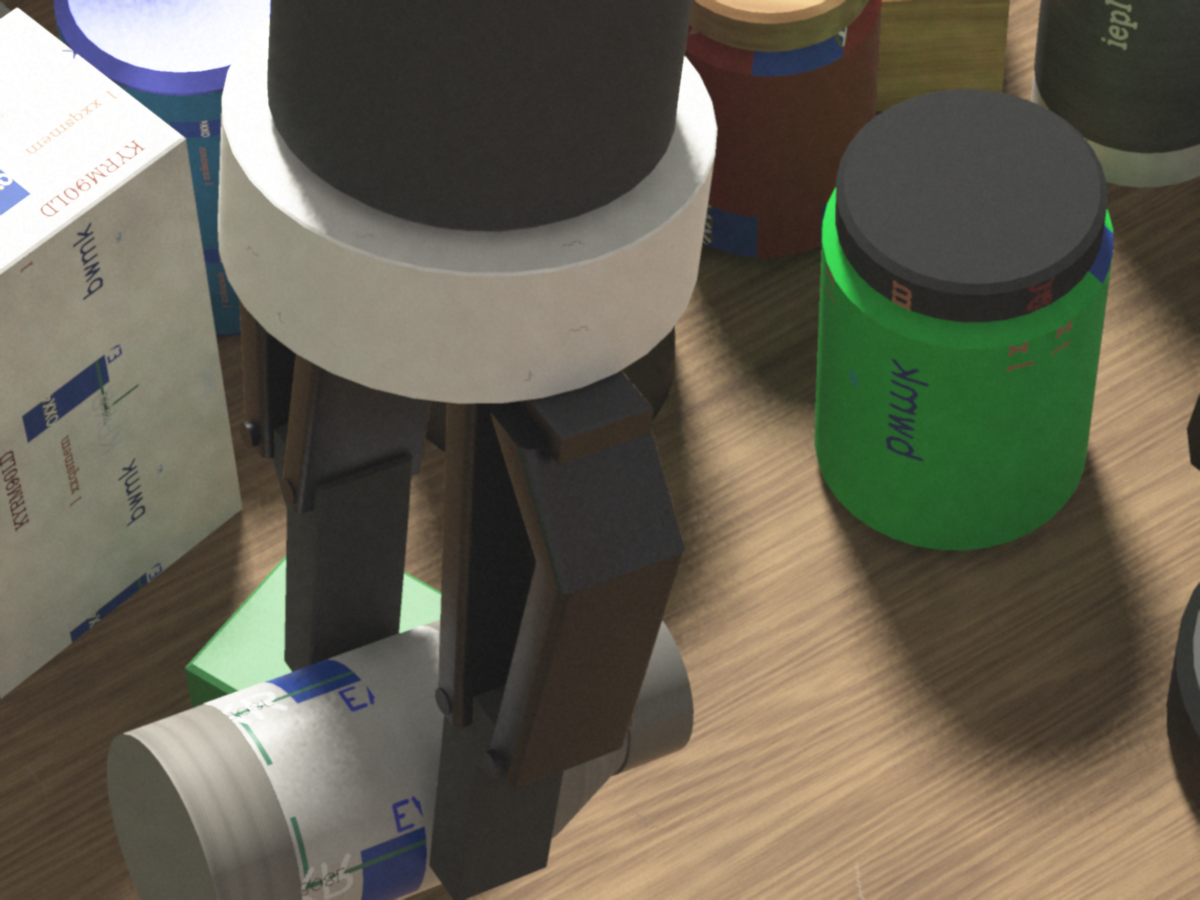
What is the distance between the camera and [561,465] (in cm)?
58.5

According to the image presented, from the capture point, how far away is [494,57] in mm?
544

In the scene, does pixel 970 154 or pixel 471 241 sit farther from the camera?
pixel 970 154

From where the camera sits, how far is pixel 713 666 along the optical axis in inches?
41.83

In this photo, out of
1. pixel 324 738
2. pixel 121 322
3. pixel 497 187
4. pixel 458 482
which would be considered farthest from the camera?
pixel 121 322

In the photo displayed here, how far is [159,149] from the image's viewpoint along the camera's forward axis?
0.971 m

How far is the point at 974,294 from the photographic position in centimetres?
99.4

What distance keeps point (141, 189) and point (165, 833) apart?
1.108 ft

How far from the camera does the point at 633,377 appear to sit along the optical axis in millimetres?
1087

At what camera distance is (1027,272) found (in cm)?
99.6

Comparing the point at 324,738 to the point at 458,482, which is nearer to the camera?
the point at 458,482

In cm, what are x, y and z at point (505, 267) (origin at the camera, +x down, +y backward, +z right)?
(-2.6, -56.4, -1.3)

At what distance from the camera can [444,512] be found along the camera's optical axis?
612 mm

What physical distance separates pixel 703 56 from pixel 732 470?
114mm

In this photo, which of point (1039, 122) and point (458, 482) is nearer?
point (458, 482)

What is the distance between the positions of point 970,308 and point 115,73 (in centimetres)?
23.4

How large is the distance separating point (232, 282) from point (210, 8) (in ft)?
1.569

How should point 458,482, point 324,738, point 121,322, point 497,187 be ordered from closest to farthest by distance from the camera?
point 497,187 < point 458,482 < point 324,738 < point 121,322

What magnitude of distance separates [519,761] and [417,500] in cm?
48.0

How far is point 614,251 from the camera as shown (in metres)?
0.569

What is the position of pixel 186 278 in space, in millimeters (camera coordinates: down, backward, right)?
(-43, -1010, -104)

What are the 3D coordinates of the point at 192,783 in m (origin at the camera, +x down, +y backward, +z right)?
(0.054, -0.651, -0.066)
